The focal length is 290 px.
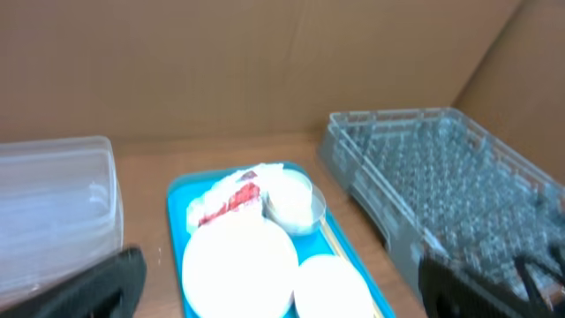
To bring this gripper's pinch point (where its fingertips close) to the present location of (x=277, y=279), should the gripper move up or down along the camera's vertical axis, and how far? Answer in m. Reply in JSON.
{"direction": "down", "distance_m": 0.164}

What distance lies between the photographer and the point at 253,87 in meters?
0.662

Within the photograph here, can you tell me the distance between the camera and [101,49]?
497 mm

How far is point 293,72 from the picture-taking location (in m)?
0.674

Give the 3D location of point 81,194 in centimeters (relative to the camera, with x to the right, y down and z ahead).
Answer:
(-36.8, 6.3, 51.9)

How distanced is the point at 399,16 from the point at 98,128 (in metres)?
0.720

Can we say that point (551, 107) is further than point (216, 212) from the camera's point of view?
Yes

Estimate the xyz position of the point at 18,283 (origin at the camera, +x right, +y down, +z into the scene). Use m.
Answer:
(-0.370, 0.173, 0.397)

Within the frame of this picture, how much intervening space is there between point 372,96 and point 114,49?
0.646m

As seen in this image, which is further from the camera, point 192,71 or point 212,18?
point 192,71

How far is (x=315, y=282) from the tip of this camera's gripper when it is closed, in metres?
0.402

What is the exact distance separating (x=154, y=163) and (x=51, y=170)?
186 millimetres

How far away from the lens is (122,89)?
55.9 cm

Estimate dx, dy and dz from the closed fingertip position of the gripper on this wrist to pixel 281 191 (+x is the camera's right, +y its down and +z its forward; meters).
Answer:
(-0.003, 0.022, 0.421)

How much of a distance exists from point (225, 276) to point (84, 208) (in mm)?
282

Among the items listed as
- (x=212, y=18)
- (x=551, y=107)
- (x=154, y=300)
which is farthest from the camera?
(x=551, y=107)

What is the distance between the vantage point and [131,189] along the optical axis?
566mm

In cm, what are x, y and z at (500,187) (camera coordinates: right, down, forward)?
(58.0, 7.4, 75.7)

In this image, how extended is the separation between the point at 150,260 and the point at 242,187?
195 millimetres

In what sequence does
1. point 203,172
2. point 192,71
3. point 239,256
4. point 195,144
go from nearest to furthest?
point 239,256 → point 192,71 → point 203,172 → point 195,144

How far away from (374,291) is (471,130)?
679mm

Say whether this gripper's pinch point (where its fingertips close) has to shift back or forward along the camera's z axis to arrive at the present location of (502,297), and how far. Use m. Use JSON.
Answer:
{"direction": "back", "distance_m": 0.032}

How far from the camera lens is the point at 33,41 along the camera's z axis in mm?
459

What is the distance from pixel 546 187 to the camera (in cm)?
72.7

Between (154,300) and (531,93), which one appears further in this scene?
(531,93)

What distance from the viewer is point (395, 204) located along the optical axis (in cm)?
54.6

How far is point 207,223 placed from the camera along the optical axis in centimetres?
51.1
